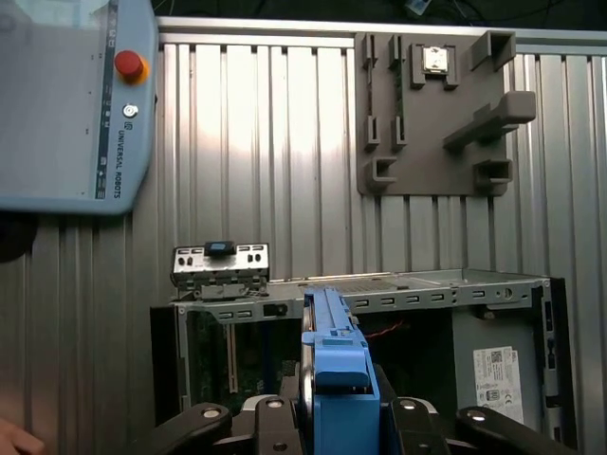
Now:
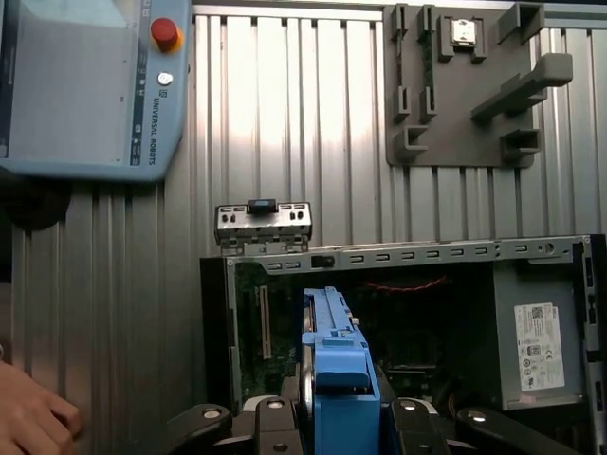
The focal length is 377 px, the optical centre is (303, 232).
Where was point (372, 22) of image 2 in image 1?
[343, 49]
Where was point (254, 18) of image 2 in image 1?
[224, 46]
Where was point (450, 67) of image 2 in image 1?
[422, 95]
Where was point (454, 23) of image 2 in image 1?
[426, 50]
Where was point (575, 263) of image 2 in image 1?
[534, 307]
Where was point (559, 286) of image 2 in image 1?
[518, 330]
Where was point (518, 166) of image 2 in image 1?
[491, 194]
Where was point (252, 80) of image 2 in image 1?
[221, 108]
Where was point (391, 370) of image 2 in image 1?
hidden
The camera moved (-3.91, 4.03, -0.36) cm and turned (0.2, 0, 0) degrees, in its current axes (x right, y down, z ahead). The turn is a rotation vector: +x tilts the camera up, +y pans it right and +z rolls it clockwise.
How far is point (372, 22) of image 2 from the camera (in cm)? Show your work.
Match in image 1: (343, 49)
Lens distortion: small
Corrected for the turn = (343, 49) rotated by (-0.2, 0, 0) degrees = (343, 51)
Disparity in x = 343 - 372 = -29 px
Pixels from centre = 343 - 303 = 40 px
Depth = (focal length · move right - pixels from centre · move ahead) / disparity = (377 · (-3.91) - 40 · (-0.36)) / (-29) = (-1474.07 - (-14.4)) / (-29) = -1459.67 / (-29) = 50.3 cm
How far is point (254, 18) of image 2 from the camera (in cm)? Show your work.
Match in image 1: (224, 46)
Lens distortion: small
Corrected for the turn = (224, 46) rotated by (-0.2, 0, 0) degrees = (224, 48)
Disparity in x = 224 - 254 = -30 px
Pixels from centre = 224 - 303 = -79 px
Depth = (focal length · move right - pixels from centre · move ahead) / disparity = (377 · (-3.91) - (-79) · (-0.36)) / (-30) = (-1474.07 - 28.44) / (-30) = -1502.51 / (-30) = 50.1 cm
